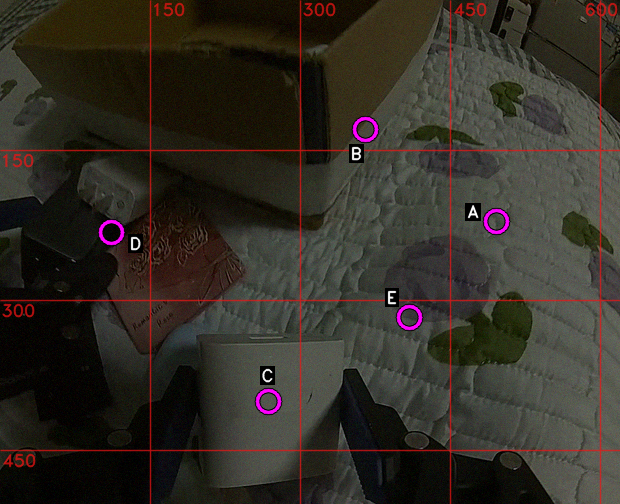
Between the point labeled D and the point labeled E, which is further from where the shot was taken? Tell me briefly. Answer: The point labeled D, it's more distant.
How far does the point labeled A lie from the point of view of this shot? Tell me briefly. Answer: 5.9 inches.
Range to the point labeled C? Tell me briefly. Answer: The depth is 3.7 inches.
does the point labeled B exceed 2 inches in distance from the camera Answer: Yes
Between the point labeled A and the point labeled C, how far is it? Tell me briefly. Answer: Close to 5.3 inches.
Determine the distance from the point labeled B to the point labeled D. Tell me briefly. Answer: I get 5.5 inches.
